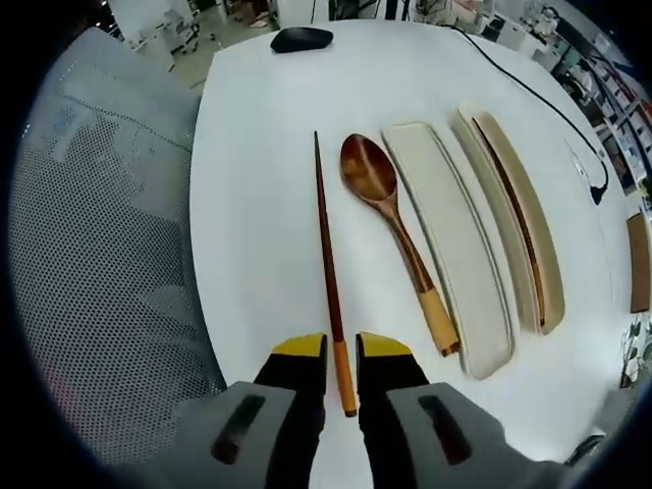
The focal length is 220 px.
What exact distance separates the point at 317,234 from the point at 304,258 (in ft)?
0.07

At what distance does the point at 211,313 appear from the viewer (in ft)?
0.47

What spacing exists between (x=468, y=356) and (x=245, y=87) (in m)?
0.38

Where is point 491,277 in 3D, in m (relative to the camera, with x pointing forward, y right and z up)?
(0.145, 0.130, -0.033)

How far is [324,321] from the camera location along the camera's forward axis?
0.466 ft

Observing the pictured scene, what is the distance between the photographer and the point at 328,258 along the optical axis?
0.496ft

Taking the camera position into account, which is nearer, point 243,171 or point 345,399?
point 345,399

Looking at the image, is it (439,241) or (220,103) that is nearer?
(439,241)

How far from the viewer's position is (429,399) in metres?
0.05

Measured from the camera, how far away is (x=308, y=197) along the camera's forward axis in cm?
16.7

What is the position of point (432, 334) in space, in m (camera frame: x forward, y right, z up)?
(0.135, 0.070, -0.071)

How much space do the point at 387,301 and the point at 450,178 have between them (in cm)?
12.1

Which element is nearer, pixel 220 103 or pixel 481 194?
pixel 481 194

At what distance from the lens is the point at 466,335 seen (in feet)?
0.44

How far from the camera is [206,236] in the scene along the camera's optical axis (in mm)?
160

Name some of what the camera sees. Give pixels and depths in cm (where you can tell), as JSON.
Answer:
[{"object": "wooden spoon", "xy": [392, 219], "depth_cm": 15.4}, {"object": "grey mesh chair", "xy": [102, 254]}, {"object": "black cable", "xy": [532, 92]}, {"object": "white table", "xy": [265, 204], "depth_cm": 16.6}, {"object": "tan tray", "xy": [540, 219]}, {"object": "empty cream case tray", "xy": [453, 245], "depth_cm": 15.3}]

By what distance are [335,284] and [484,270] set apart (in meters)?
0.12

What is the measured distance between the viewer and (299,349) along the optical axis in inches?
3.43
